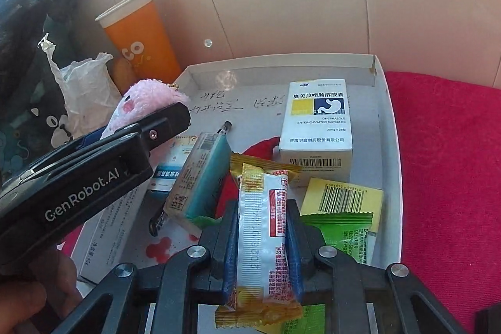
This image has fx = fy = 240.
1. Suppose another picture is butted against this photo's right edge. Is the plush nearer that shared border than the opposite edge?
No
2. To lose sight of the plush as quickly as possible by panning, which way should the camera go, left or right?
Right
